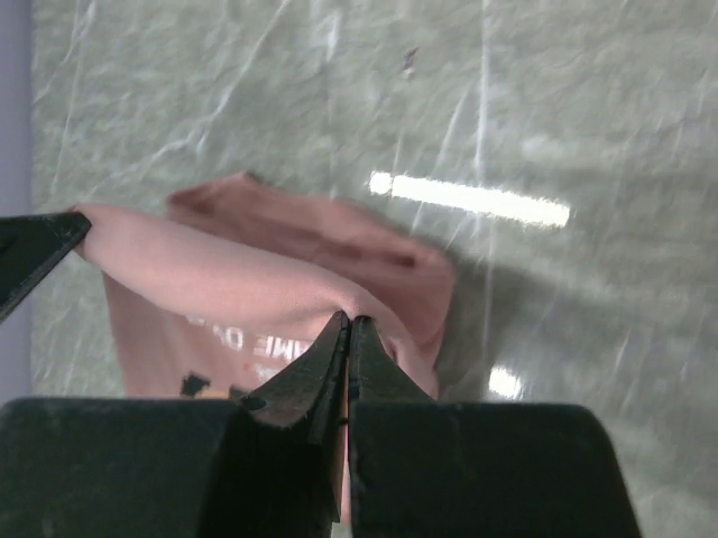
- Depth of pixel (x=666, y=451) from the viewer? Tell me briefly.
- Somewhere near 19.8 centimeters.
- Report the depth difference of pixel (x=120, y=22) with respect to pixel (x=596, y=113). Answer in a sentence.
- It's 20.3 centimeters deeper.
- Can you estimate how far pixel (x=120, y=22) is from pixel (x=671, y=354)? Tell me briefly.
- Best guess: 49.8 centimeters.
